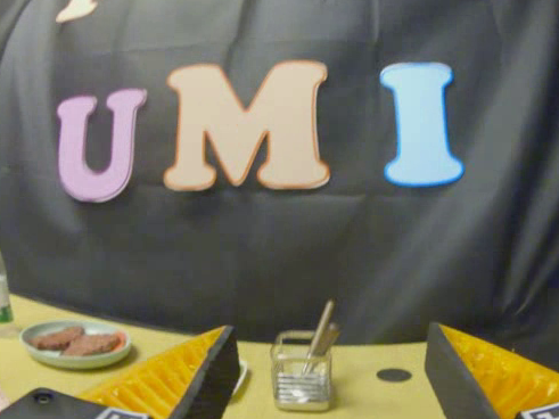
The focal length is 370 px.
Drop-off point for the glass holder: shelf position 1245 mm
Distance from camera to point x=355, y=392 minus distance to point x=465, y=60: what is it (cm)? -25.7 centimetres.
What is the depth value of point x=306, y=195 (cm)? 76.3 centimetres.
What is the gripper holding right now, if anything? The gripper isn't holding anything.
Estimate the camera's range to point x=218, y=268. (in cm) 78.2 centimetres.
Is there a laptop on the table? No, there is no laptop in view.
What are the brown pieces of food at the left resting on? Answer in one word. Plate
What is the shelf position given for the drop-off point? 1245 mm
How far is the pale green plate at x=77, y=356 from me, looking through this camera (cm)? 47.8 centimetres.
